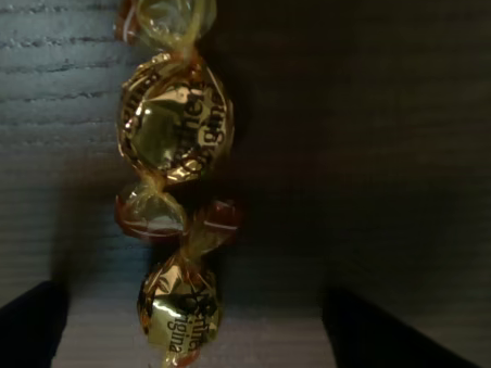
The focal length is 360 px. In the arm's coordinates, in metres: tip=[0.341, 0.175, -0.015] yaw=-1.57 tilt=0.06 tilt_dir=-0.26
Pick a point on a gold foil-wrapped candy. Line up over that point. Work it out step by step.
Gold foil-wrapped candy: pixel (180, 309)
Going straight down, the gripper lands at: (200, 285)
Gap right in the picture ≈ -0.005 m
Gap up in the picture ≈ 0.006 m, ignoring height (the point only appears below the landing spot because of the viewpoint)
Picture right, in the arm's axes = (cos(yaw), sin(yaw)) = (cos(-1.57), sin(-1.57)) = (0.001, -1.000)
Picture up, in the arm's axes = (-sin(yaw), cos(yaw)) = (1.000, 0.001)
Move = gap right × picture right + gap up × picture up = -0.005 × (0.001, -1.000) + 0.006 × (1.000, 0.001) = (0.006, 0.005) m
Goal = tip + move = (0.341, 0.175) + (0.006, 0.005) = (0.347, 0.180) m
Distance to move = √(0.006² + 0.005²) = 0.008 m
Lined up to begin with (within 0.02 m)? 0.008 < 0.02, so yes
